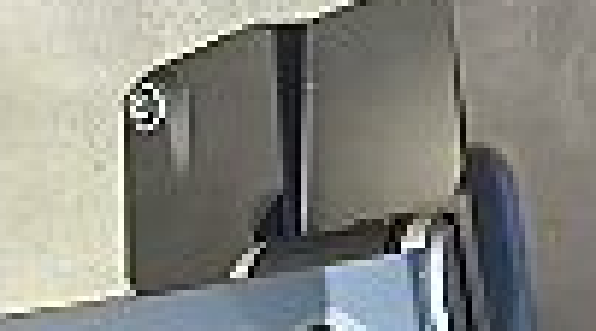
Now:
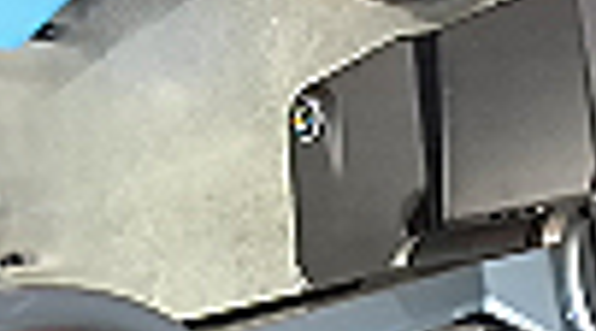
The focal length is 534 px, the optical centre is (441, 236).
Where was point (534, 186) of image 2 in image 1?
[399, 192]
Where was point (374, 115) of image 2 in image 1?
[226, 107]
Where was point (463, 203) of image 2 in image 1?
[323, 208]
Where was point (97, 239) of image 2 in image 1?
out of view
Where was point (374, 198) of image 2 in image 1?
[221, 200]
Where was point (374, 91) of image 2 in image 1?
[227, 81]
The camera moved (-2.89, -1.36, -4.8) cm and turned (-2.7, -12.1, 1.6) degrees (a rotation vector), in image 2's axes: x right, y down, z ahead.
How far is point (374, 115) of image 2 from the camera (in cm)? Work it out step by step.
Match in image 1: (226, 107)
Lens distortion: small
With the camera's turn undone = (226, 107) rotated by (2.7, 12.1, -1.6) degrees = (343, 93)
Shift in x = 343 − 374 = -31 px
Pixels from centre = 343 − 441 = -98 px
Depth = (focal length × move right − pixels from centre × move ahead) / shift = (534 × (-2.89) − (-98) × (-4.8)) / (-31) = (-1543.26 − 470.4) / (-31) = -2013.66 / (-31) = 65.0 cm
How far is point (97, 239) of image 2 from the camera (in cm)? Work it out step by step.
Match in image 1: out of view, so can't triangulate
Depth by eye ≈ 163.8 cm
